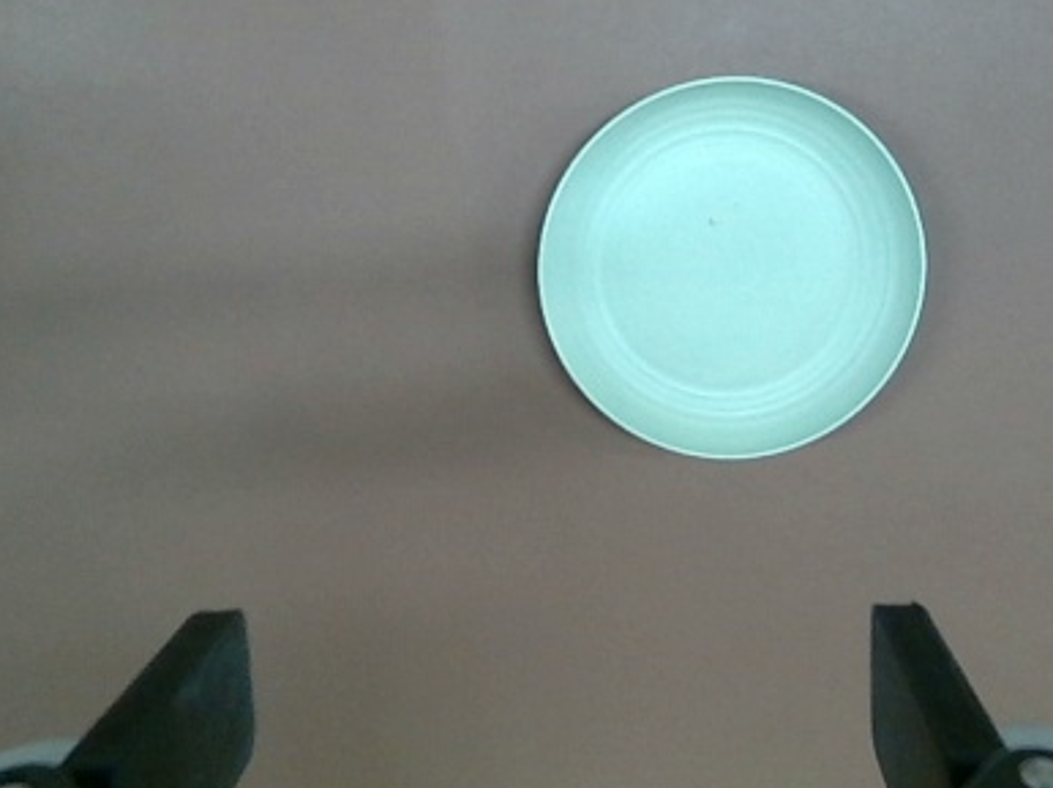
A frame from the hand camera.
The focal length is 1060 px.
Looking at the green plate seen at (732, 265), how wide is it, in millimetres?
The green plate seen at (732, 265) is roughly 225 millimetres across.

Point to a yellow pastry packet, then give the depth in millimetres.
I don't see the yellow pastry packet anywhere in the frame.

